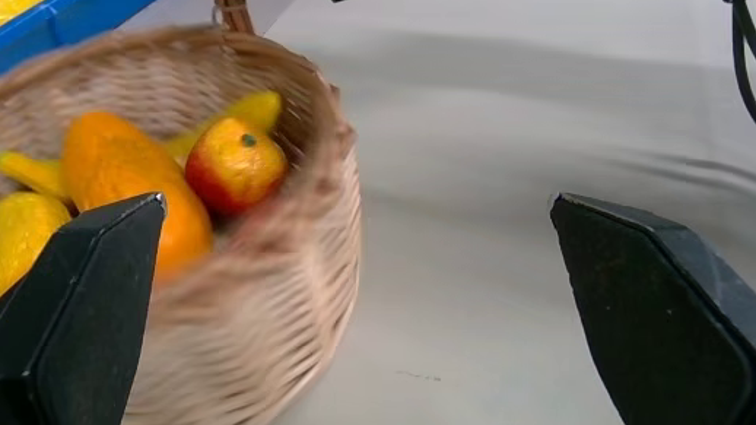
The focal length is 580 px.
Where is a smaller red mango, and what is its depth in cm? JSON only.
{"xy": [232, 162], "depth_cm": 27.2}
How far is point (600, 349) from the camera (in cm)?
8.8
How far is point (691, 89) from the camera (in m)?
0.37
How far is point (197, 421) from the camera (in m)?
0.22
